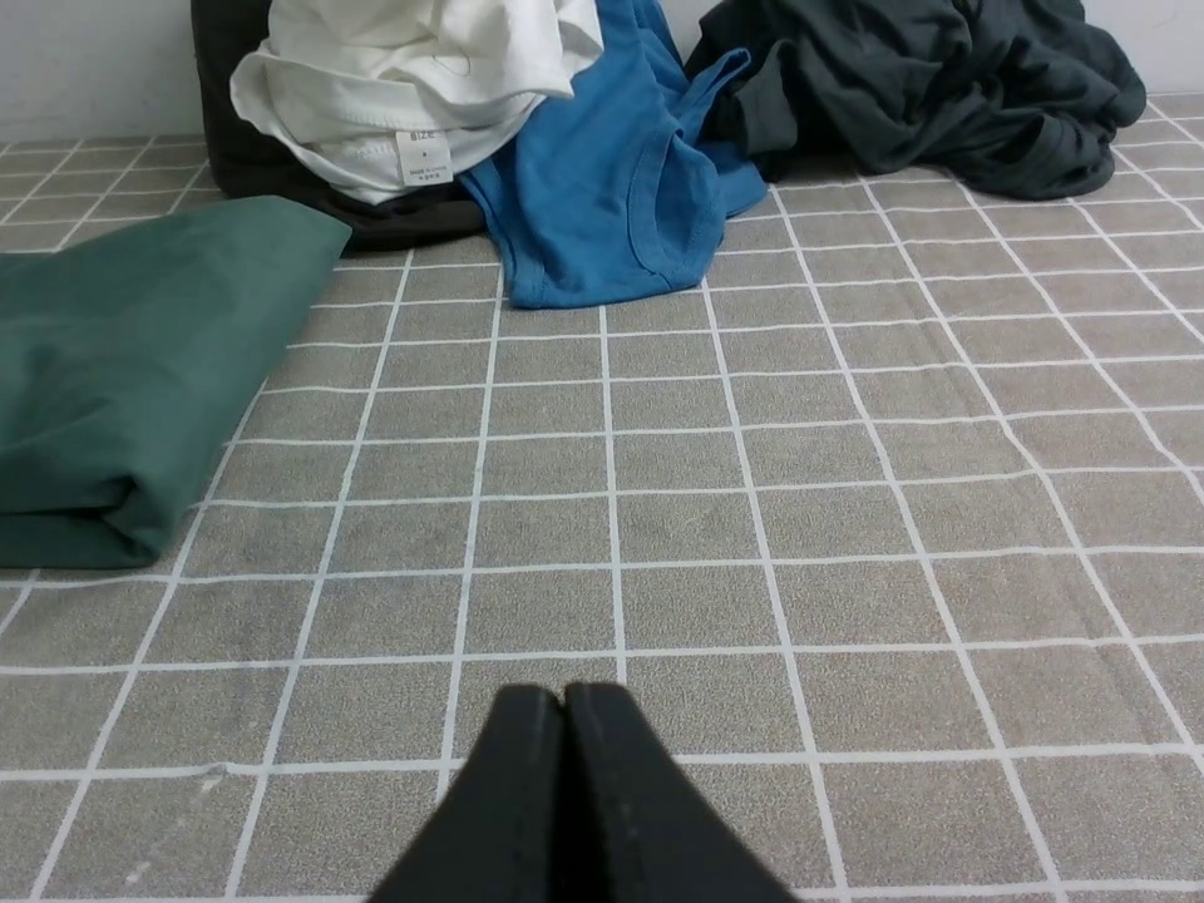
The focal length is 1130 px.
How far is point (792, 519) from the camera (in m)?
0.390
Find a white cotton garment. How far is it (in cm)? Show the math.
Location: (365, 70)
Opposite edges: (233, 101), (541, 101)
Apparent size = 541 - 233 = 308 px
Actual size ≈ 16.4 cm
Distance = focal length * actual size / apparent size = 1130 * 16.4 / 308 = 60.2 cm
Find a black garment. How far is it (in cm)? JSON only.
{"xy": [972, 85], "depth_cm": 64.9}
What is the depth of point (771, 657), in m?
0.337
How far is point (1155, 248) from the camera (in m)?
0.553
